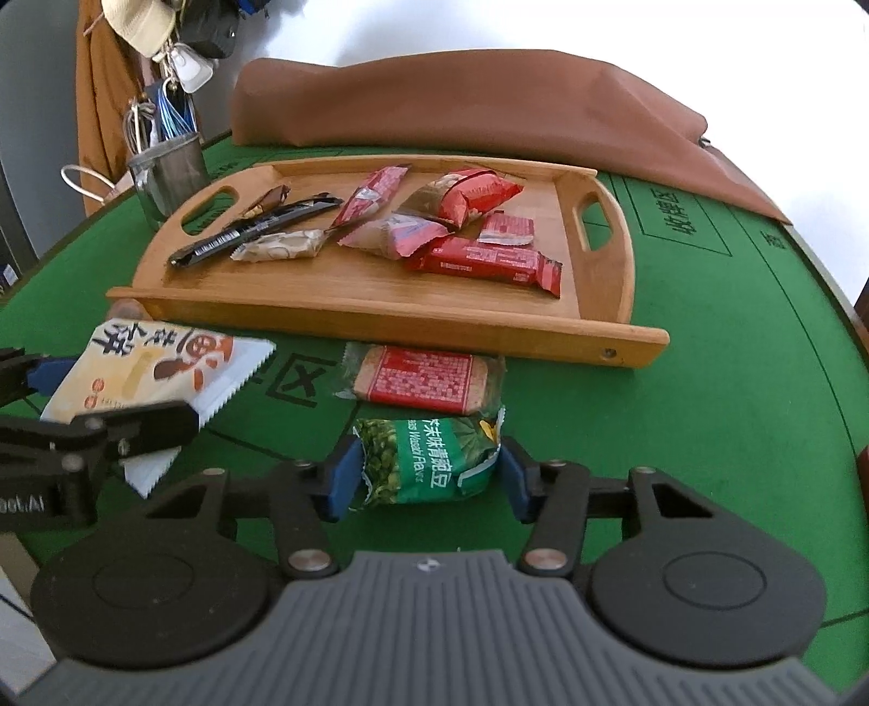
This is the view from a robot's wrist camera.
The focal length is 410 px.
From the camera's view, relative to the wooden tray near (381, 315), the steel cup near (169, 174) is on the left.
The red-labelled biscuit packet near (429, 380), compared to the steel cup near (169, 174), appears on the right side in the image.
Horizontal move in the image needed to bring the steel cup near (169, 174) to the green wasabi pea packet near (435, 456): right.
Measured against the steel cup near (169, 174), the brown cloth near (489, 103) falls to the right in the image.
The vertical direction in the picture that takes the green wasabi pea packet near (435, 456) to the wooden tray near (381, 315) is up.
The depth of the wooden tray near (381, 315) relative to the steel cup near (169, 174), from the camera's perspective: closer.
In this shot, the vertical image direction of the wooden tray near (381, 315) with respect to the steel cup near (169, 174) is down.
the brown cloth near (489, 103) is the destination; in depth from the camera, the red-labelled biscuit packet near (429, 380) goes farther
